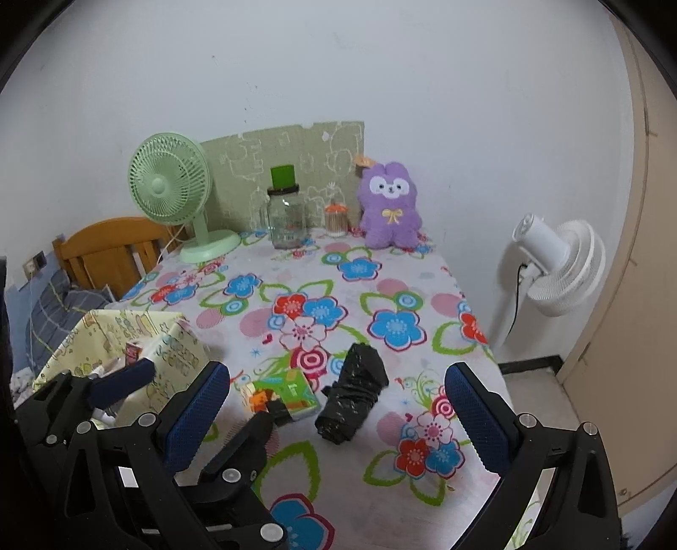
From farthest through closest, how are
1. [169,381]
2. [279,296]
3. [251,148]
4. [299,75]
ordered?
[251,148]
[299,75]
[279,296]
[169,381]

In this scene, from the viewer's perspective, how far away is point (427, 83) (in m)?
0.461

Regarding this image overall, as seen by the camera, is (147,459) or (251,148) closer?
(147,459)

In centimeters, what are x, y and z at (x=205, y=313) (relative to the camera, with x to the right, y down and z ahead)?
(-22.0, 3.9, 39.8)

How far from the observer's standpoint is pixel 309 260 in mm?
529

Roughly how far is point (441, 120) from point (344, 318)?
0.548m

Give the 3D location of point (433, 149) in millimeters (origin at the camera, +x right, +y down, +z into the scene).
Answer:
(245, -357, 559)

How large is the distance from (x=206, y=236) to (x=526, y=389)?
56.51 inches

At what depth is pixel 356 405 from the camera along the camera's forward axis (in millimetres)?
224

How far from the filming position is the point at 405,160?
1.923ft

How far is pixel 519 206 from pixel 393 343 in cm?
63.4

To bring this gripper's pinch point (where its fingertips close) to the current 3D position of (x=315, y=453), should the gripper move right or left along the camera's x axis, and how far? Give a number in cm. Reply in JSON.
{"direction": "left", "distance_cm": 2.0}

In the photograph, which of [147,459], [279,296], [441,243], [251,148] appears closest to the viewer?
[147,459]

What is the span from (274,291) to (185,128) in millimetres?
573

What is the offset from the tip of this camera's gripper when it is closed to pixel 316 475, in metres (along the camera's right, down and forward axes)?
(-0.019, 0.128, 0.060)

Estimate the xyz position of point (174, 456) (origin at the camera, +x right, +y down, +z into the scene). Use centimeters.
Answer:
(-5.3, 5.5, 6.0)

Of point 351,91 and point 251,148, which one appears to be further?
point 251,148

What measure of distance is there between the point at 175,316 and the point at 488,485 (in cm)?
34.9

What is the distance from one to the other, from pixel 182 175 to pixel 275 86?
0.327 metres

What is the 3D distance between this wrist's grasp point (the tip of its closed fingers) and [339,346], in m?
0.200

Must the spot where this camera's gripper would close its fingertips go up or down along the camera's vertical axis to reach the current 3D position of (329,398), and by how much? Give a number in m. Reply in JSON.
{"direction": "down", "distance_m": 0.066}

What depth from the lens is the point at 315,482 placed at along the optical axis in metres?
0.182

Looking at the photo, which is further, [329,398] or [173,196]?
[173,196]

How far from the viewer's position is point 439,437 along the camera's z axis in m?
0.210

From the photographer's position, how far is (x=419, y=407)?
0.243 m

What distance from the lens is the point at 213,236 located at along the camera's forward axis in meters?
0.649

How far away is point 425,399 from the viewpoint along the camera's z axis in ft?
0.820
